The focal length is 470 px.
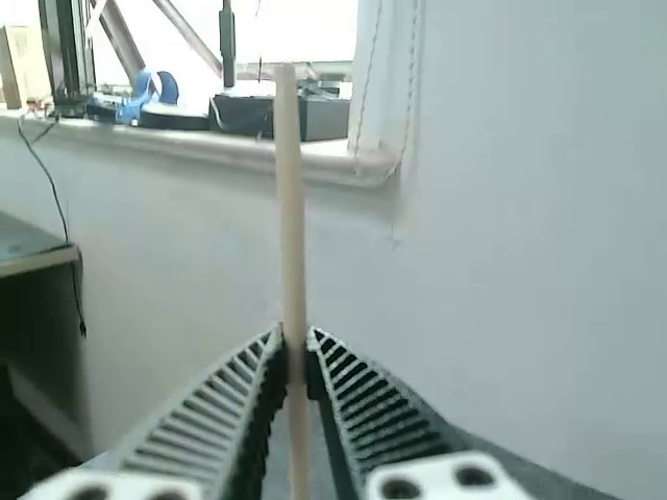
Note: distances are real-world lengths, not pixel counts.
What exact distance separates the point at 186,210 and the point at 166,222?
6.1 cm

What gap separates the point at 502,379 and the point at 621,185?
20.3cm

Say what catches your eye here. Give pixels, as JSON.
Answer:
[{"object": "single wooden chopstick", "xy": [289, 198]}]

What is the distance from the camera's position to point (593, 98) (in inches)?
13.96

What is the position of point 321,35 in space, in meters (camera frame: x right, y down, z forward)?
(-0.024, -0.486, 1.061)

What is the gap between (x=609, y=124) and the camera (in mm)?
352

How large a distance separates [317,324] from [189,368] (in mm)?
327

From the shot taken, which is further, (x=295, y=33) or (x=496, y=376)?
(x=295, y=33)

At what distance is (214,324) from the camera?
28.53 inches

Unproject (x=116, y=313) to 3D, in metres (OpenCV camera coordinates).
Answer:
(-0.421, 0.119, 0.921)

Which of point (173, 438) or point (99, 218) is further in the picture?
point (99, 218)

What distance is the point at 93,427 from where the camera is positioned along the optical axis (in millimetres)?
1137

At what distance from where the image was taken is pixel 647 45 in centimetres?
32.8

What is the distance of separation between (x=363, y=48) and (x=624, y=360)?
35.5 cm

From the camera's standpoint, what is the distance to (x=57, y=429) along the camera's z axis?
4.266 ft

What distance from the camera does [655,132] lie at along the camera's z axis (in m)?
0.336

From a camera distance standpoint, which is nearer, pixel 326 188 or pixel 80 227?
pixel 326 188

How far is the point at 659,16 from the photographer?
0.320 m
